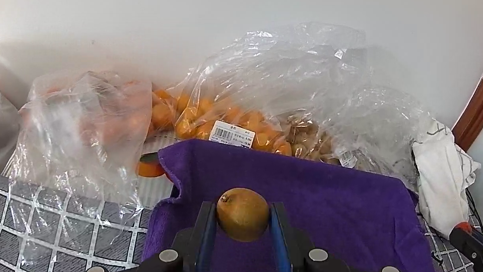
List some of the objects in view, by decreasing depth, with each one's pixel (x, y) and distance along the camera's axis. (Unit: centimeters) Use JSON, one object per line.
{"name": "clear plastic bag", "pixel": [307, 91], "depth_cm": 36.2}
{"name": "white cloth", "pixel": [445, 171], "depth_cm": 31.0}
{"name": "clear plastic bag", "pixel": [71, 170], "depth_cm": 21.8}

